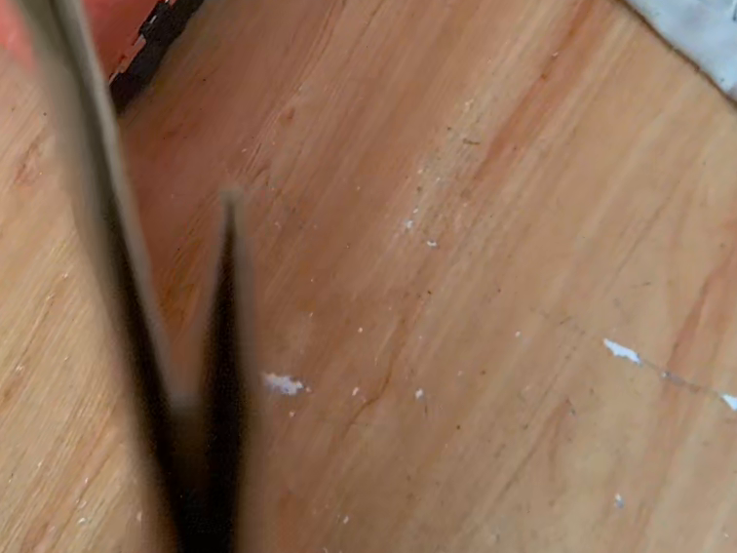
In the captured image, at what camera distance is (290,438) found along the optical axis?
0.255 meters

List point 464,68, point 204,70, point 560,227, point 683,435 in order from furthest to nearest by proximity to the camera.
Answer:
point 204,70
point 464,68
point 560,227
point 683,435

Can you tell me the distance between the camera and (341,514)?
0.807 ft

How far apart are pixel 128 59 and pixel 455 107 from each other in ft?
0.545

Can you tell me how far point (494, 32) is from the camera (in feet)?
0.920

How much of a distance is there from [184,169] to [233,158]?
2.5cm

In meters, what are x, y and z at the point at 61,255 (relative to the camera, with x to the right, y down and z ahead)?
(-0.153, -0.010, 0.304)

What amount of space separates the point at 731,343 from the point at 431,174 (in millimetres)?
107

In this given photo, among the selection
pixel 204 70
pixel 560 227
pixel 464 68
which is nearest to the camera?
pixel 560 227

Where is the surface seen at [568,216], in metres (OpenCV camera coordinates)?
(0.068, -0.022, 0.257)

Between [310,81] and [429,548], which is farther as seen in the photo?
[310,81]

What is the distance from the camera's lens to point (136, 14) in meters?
0.319

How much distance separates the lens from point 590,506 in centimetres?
23.6

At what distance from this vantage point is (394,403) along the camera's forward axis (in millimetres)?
252

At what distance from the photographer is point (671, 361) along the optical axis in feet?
0.792

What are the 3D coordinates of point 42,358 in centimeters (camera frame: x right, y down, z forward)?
(-15.5, 3.7, 29.1)

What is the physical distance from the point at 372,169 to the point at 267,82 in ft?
0.218

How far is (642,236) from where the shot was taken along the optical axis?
0.251 m

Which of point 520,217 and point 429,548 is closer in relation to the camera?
point 429,548

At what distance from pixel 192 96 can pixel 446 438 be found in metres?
0.182

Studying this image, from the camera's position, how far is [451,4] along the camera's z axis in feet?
0.944

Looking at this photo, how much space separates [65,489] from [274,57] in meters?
0.204

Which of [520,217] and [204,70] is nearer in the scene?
[520,217]
